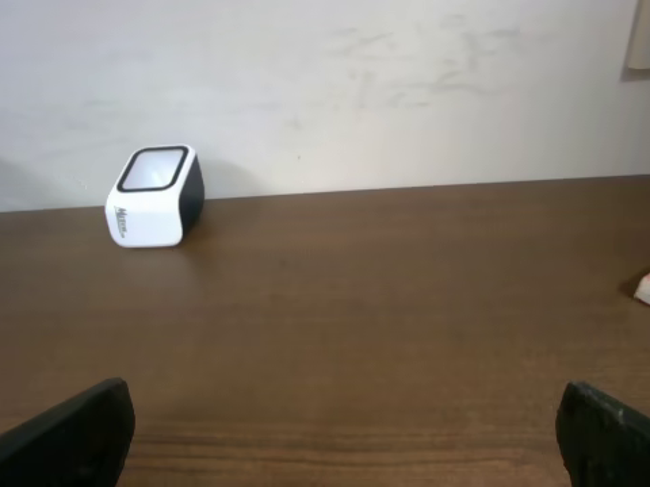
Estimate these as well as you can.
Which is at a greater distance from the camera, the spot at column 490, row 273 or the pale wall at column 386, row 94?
The pale wall at column 386, row 94 is further.
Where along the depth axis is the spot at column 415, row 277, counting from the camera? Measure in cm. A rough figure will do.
Its depth is about 43 centimeters.
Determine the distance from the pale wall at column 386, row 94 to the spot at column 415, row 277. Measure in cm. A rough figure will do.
The distance is about 27 centimeters.
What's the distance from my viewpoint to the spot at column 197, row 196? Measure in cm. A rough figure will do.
Close to 59 centimeters.
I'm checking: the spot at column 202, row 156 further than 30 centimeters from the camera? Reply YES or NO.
YES
